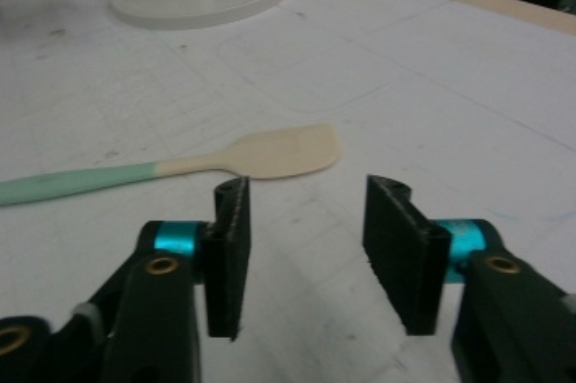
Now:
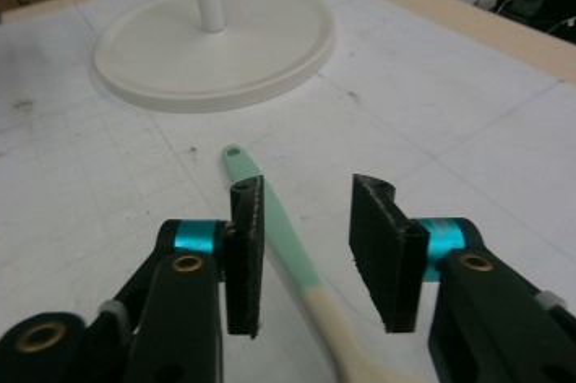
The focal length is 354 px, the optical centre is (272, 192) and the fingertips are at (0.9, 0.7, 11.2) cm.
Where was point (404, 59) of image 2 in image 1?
out of view
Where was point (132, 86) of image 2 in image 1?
[138, 13]
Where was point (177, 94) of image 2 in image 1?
[171, 15]
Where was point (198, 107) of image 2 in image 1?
[186, 24]
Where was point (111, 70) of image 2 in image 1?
[121, 4]
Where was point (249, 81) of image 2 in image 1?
[223, 6]
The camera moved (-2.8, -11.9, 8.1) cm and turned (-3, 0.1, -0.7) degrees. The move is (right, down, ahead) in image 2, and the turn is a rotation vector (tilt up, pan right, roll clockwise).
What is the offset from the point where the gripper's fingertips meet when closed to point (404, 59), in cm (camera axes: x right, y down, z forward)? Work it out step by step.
Match in image 1: out of view, so can't triangulate
Depth ≈ 27.1 cm
Right of the camera ≈ 10.2 cm
Down from the camera ≈ -10.3 cm
Offset = (right, down, depth) − fingertips = (10.2, -10.3, 27.1) − (0.9, 0.7, 11.2) = (9.3, -11.0, 15.9) cm
Between the fingers? no
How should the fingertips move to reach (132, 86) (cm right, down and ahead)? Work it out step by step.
Match in image 1: (138, 13)
Lens distortion: small
With the camera's turn undone = (138, 13) rotated by (3, -0.1, 0.7) degrees = (136, -13)
Shift in y = -13 − 86 = -99 px
Pixels from centre = -13 − 192 = -205 px
Depth = (focal length × move down − pixels from centre × move ahead) / shift = (354 × (-11.9) − (-205) × 8.1) / (-99) = (-4212.6 − (-1660.5)) / (-99) = -2552.1 / (-99) = 25.8 cm
Right of the camera = (x − centre x) × depth / focal length = (132 − 272) × 25.8 / 354 = -10.2 cm
Down from the camera = (y − centre y) × depth / focal length = (86 − 192) × 25.8 / 354 = -7.7 cm
Offset = (right, down, depth) − fingertips = (-10.2, -7.7, 25.8) − (0.9, 0.7, 11.2) = (-11.1, -8.4, 14.6) cm
Between the fingers? no
